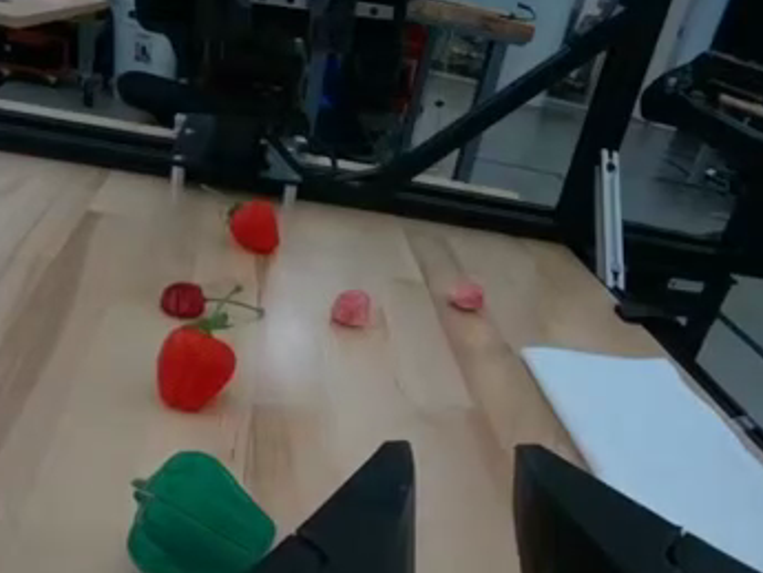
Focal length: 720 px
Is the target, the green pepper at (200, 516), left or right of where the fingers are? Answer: left
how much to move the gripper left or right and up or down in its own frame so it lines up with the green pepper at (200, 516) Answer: 0.083 meters to the left, then 0.088 meters down
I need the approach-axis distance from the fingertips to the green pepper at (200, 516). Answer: roughly 0.129 meters
